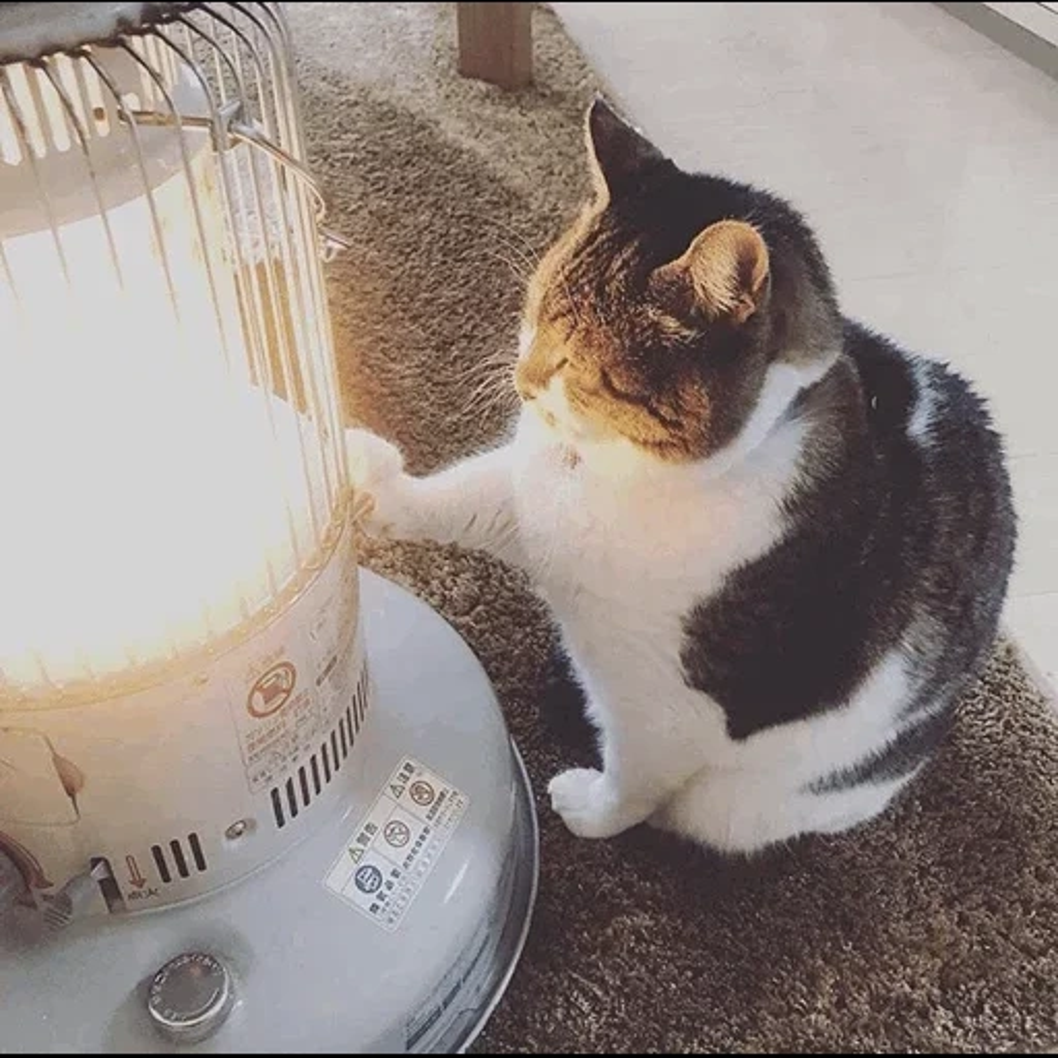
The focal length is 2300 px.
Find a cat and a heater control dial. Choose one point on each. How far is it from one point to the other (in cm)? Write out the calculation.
Cat: at (726, 515), depth ≈ 111.5 cm
Heater control dial: at (191, 997), depth ≈ 101.7 cm
Difference in the image plane ≈ 32.5 cm
Depth difference = 111.5 - 101.7 = 9.8 cm
Distance = √(difference in the image plane² + depth difference²) = √(32.5² + 9.8²) = 33.9 cm
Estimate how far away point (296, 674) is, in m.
1.094
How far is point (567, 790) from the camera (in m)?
1.248
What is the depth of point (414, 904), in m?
1.108
